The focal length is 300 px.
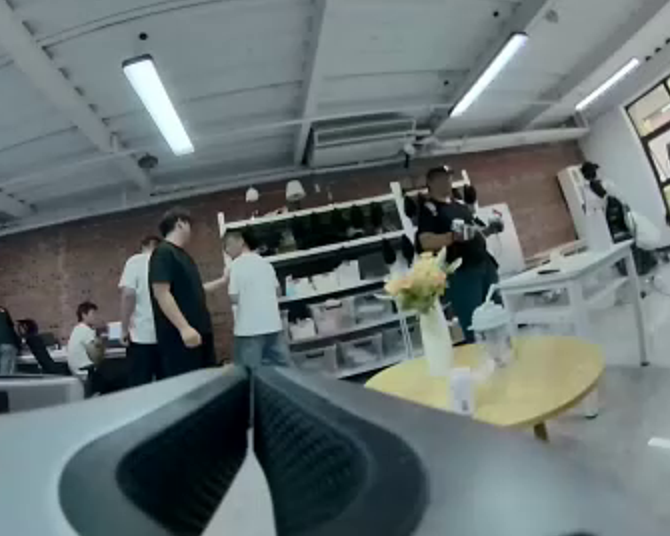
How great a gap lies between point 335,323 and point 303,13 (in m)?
2.70

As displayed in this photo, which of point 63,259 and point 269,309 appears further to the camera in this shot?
point 63,259

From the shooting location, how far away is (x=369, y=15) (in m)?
1.93

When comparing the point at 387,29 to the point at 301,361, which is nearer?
the point at 387,29

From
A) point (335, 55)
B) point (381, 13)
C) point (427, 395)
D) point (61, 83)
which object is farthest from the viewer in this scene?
point (335, 55)

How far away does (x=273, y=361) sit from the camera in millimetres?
2485

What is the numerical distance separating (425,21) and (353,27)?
678 mm

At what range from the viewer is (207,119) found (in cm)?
262.0

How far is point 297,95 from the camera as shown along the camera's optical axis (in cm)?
270.2

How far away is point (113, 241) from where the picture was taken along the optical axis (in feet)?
10.55

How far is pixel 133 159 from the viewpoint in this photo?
268.2 centimetres

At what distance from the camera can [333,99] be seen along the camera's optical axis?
296.9 centimetres

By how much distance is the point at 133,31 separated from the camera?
1.34 metres

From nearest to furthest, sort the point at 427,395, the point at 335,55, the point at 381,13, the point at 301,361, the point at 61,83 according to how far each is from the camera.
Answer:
the point at 427,395 → the point at 61,83 → the point at 381,13 → the point at 335,55 → the point at 301,361

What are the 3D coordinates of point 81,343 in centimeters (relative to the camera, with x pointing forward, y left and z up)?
(229.9, 242.5, -85.3)

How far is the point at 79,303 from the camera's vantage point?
3019 mm

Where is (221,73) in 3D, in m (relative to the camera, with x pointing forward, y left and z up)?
(2.065, 0.903, 1.644)

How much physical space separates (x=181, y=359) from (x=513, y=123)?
5755mm

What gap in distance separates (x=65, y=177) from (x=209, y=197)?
6.291 feet

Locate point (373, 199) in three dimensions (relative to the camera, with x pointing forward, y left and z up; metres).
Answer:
(3.393, -0.444, 0.767)

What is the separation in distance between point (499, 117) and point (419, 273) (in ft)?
16.28

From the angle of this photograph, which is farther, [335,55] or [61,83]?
[335,55]

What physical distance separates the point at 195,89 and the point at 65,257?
2.98 m
